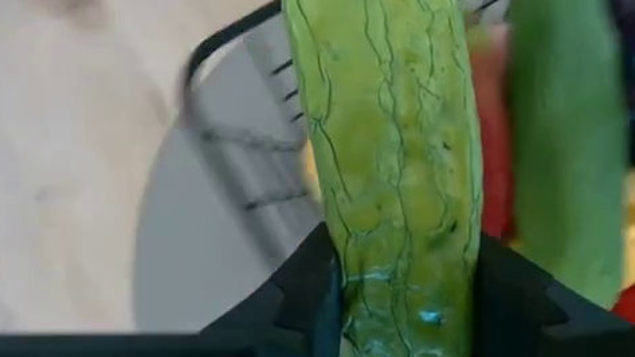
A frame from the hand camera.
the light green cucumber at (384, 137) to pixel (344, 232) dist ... 0.02m
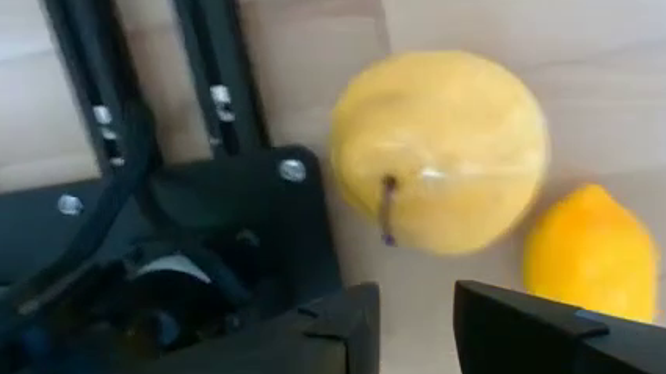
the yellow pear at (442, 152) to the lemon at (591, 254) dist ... 0.07m
